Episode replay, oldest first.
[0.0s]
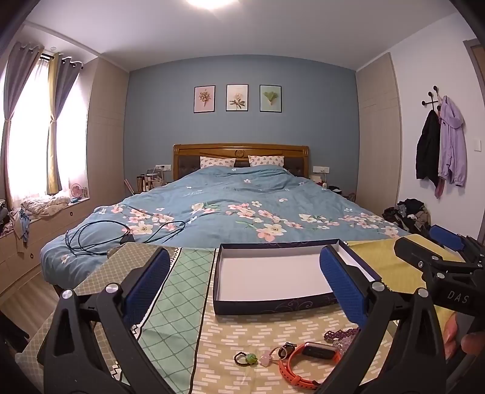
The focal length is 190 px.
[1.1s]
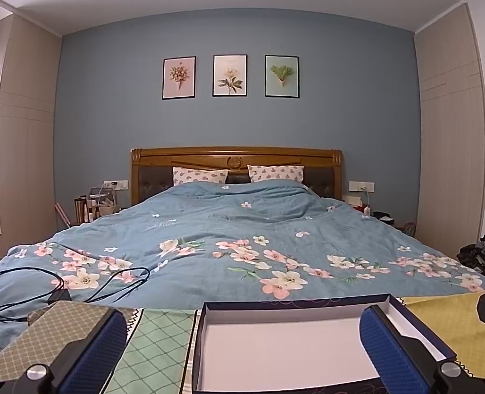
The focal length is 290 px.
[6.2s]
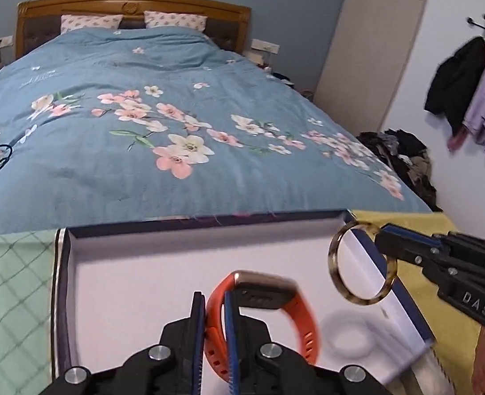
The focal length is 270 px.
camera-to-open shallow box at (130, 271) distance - 0.21 metres
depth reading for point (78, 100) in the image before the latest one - 2.44 metres
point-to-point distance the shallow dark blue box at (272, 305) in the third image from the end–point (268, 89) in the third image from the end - 2.58 metres
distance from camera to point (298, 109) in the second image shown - 2.42 metres
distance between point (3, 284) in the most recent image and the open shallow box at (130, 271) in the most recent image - 0.12 metres
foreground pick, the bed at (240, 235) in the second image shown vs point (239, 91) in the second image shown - The bed at (240, 235) in the second image shown
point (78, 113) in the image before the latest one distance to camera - 2.45 metres
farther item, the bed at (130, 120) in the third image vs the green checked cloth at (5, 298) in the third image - The bed
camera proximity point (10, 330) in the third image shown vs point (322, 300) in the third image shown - Point (10, 330) in the third image shown
